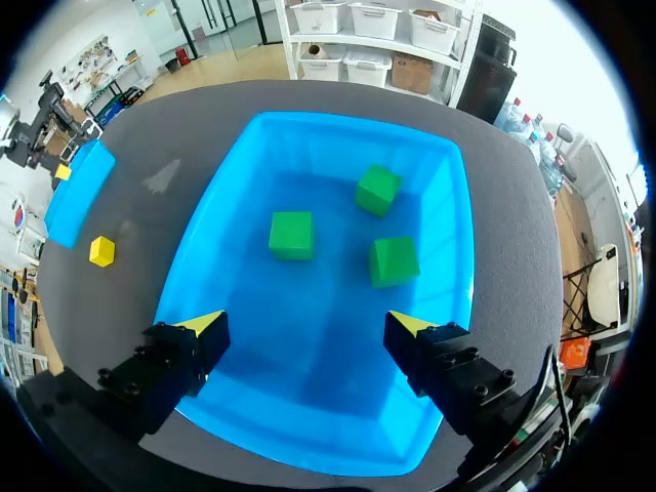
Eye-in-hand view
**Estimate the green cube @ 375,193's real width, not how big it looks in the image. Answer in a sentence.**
A grasp on the green cube @ 375,193 requires a jaw opening of about 3.0 cm.

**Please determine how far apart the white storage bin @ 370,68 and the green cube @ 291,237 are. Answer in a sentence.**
The direct distance between the white storage bin @ 370,68 and the green cube @ 291,237 works out to 136.7 cm.

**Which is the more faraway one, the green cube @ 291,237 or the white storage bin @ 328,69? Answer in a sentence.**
Of the green cube @ 291,237 and the white storage bin @ 328,69, the more remote from the camera is the white storage bin.

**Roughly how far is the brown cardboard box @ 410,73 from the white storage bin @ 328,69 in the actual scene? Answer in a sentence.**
The Euclidean distance from the brown cardboard box @ 410,73 to the white storage bin @ 328,69 measures 54.0 cm.

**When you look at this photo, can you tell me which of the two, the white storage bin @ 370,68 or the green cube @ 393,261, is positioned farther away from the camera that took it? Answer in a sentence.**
Of the white storage bin @ 370,68 and the green cube @ 393,261, the camera is farther from the white storage bin.

